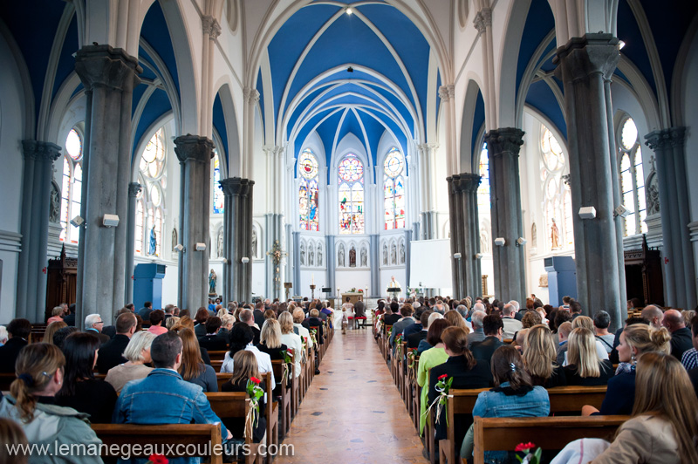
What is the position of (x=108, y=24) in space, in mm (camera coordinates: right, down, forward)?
(-4417, -3807, 9000)

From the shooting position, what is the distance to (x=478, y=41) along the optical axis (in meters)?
15.6

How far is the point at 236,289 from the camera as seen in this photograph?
17.8 meters

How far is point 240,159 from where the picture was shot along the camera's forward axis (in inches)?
722

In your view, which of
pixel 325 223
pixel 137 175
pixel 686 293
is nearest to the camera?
pixel 686 293

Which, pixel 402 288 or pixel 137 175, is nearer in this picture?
pixel 137 175

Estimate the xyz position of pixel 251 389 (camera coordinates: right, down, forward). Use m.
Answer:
(-0.74, 1.20, 3.75)

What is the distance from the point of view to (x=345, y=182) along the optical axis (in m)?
40.2

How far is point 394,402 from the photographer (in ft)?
24.5

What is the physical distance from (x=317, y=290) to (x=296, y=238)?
4521 millimetres

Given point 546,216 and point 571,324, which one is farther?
point 546,216

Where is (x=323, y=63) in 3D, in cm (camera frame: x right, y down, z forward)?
(-149, -974, 2827)

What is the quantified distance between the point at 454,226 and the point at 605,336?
13.5 meters

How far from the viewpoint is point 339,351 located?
44.8 feet

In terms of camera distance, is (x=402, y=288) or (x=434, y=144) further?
(x=402, y=288)

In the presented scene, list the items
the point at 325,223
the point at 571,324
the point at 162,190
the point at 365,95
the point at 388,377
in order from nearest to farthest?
the point at 571,324 < the point at 388,377 < the point at 162,190 < the point at 365,95 < the point at 325,223

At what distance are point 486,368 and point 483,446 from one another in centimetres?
159

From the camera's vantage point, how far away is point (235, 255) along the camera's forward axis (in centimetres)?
1806

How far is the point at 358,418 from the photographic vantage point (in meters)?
6.55

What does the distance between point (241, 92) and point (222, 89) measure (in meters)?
1.87

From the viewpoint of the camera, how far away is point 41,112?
15.2 m

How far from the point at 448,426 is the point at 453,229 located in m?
15.7

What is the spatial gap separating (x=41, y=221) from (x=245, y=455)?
14.5m
